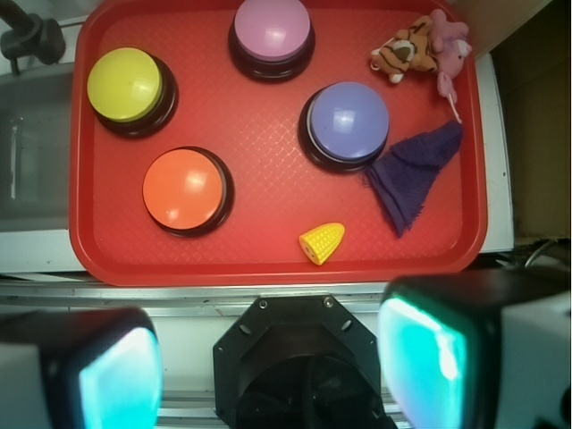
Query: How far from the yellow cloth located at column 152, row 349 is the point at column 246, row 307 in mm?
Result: no yellow cloth in view
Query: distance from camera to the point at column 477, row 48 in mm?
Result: 280mm
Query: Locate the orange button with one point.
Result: column 183, row 189
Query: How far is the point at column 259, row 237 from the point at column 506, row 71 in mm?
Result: 320mm
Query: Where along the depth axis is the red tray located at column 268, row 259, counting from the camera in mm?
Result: 281mm
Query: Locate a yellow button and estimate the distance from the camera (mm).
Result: column 125, row 85, 253mm
